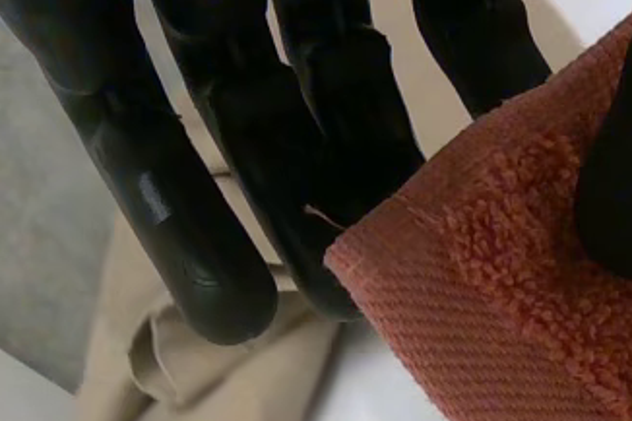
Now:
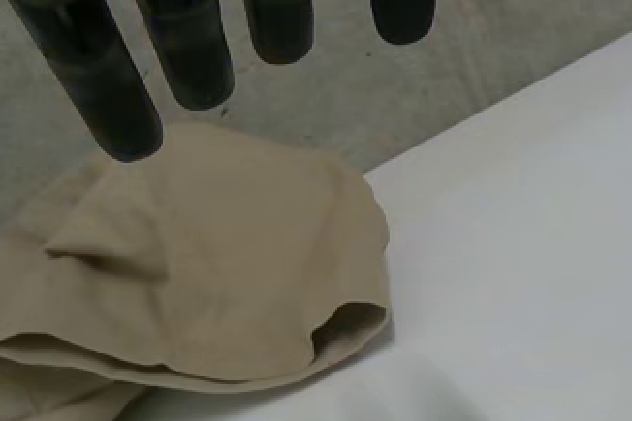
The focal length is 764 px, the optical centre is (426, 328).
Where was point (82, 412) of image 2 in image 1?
[300, 340]
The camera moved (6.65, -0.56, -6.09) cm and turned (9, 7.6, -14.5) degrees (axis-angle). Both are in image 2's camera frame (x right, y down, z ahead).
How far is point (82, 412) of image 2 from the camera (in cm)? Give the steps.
Same point in image 1: (300, 340)
Lens distortion: small
Corrected for the turn = (300, 340) rotated by (-9, -7.6, 14.5) degrees = (177, 416)
Parallax in x = 177 - 82 = 95 px
Pixels from centre = 177 - 426 = -249 px
Depth = (focal length · move right - pixels from centre · move ahead) / parallax = (764 · 6.65 - (-249) · (-6.09)) / 95 = (5080.6 - 1516.41) / 95 = 3564.19 / 95 = 37.5 cm
